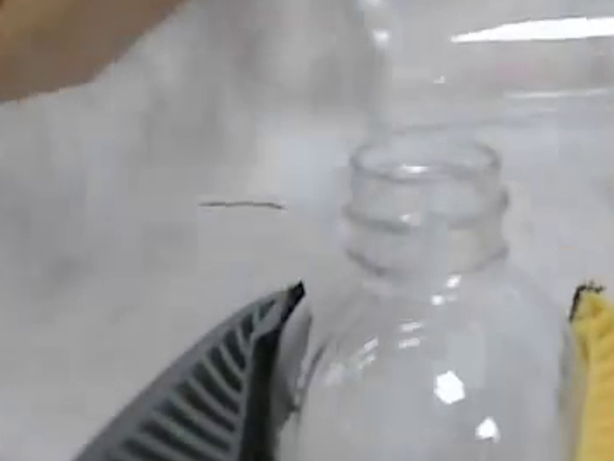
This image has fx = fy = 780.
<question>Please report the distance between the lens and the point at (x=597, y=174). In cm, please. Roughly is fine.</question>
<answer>15 cm.</answer>
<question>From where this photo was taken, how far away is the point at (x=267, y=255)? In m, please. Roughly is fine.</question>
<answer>0.16 m.</answer>
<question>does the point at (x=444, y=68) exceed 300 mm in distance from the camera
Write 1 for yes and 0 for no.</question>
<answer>0</answer>
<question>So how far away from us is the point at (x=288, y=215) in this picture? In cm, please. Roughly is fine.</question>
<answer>15 cm.</answer>
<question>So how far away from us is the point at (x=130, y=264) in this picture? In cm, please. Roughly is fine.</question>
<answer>16 cm.</answer>
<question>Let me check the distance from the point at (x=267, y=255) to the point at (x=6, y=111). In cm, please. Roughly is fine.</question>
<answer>6 cm.</answer>
